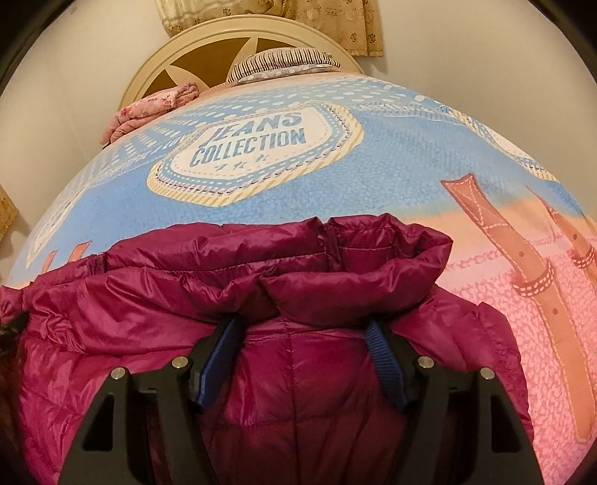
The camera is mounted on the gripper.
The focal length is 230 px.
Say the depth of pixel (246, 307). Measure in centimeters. about 10.0 centimeters
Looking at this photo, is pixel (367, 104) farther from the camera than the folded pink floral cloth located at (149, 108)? no
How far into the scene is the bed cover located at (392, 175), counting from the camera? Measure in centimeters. about 19.9 centimeters
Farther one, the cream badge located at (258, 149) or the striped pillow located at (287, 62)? the striped pillow
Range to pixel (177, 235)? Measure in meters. about 0.120 meters
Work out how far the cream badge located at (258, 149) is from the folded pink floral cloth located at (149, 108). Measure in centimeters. about 105.0 centimeters
